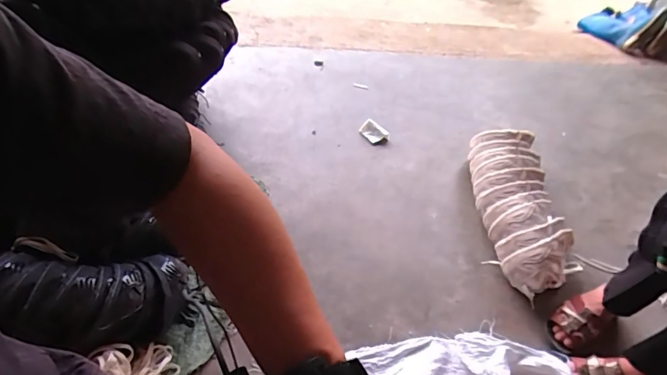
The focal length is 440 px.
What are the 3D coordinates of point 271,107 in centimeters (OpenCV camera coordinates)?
(-20.5, -26.3, 143.6)

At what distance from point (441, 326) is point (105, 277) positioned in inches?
27.62

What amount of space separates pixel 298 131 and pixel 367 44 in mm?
609

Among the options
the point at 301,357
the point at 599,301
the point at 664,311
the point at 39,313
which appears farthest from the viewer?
the point at 664,311

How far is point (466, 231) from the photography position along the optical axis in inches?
46.16

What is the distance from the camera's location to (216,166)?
33.4 cm

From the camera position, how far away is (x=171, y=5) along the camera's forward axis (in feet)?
2.769

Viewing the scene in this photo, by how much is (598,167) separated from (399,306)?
872 millimetres

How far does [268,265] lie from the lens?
1.062ft

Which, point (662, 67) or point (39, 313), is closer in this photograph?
point (39, 313)

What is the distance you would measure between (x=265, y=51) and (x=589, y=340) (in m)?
1.333

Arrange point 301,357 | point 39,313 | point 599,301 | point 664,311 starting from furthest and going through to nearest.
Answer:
point 664,311
point 599,301
point 39,313
point 301,357

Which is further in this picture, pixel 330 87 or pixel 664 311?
pixel 330 87

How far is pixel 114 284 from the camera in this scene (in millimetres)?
789

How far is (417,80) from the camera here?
5.375 ft

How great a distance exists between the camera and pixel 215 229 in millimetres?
327

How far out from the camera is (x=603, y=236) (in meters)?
1.220

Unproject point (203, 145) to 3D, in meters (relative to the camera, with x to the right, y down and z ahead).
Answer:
(-0.102, -0.033, 0.342)

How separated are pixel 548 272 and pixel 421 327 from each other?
0.320 m

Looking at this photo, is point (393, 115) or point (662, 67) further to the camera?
point (662, 67)

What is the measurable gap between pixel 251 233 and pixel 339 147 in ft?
3.483

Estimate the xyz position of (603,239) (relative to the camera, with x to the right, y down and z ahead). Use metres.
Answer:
(0.751, 0.144, 1.217)

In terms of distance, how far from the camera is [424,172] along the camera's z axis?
4.334 ft
